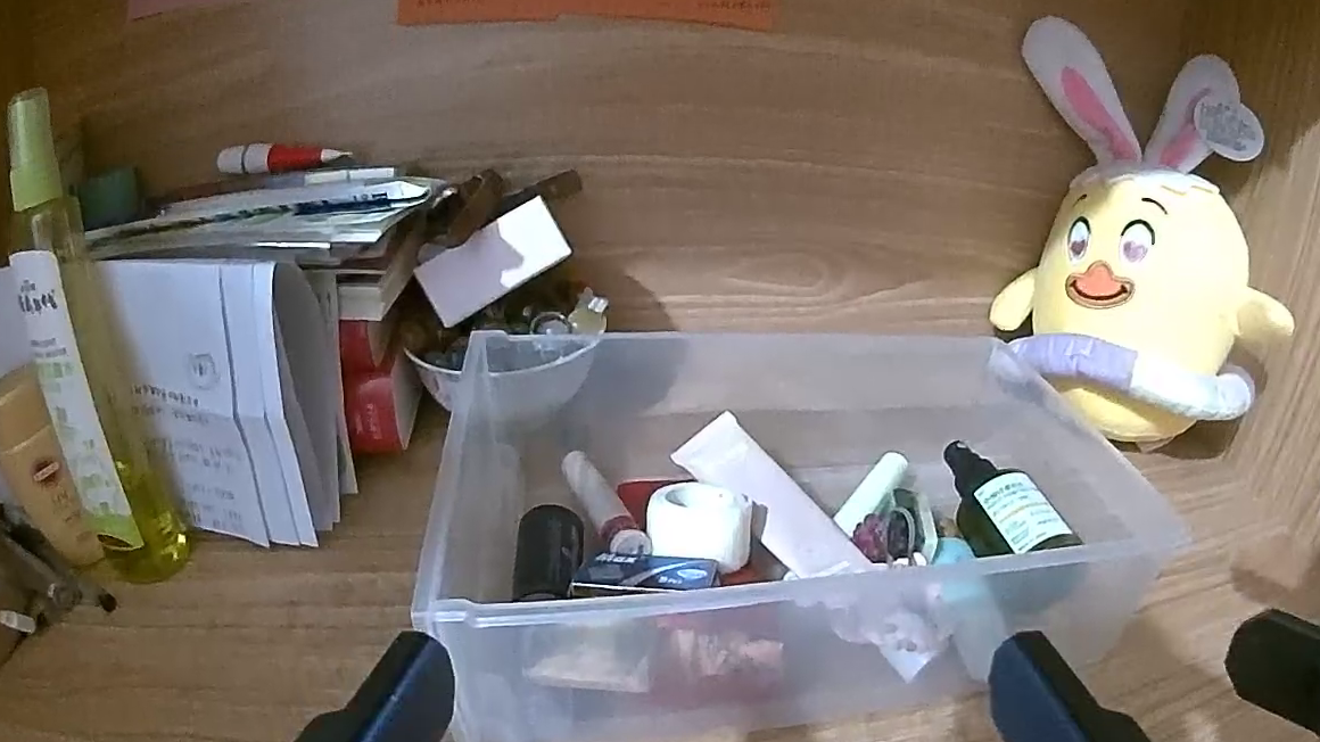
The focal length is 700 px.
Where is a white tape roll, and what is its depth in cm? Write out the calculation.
Position in the image: (694, 519)
Edges: (646, 509), (751, 537)
Size in pixels = √((751 - 646)² + (537 - 509)²) = 109 px
Actual size ≈ 4.1 cm
Depth = focal length × actual size / size in pixels = 700 × 4.1 / 109 = 26.3 cm
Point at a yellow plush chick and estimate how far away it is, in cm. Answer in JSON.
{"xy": [1136, 298], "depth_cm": 34.4}
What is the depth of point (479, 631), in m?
0.164
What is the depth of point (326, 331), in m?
0.269
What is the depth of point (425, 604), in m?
0.161
